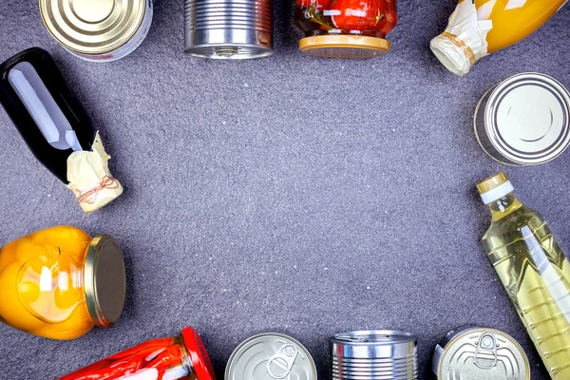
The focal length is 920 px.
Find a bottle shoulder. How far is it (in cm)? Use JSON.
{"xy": [516, 224], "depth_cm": 84.7}
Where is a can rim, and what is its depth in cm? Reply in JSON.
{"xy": [373, 333], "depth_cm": 83.5}
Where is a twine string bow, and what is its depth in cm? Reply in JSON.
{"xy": [95, 190], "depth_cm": 81.7}
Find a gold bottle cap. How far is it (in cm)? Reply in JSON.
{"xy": [104, 280], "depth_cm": 80.5}
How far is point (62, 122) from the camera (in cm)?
81.3
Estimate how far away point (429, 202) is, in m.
0.87
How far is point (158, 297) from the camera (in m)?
0.86
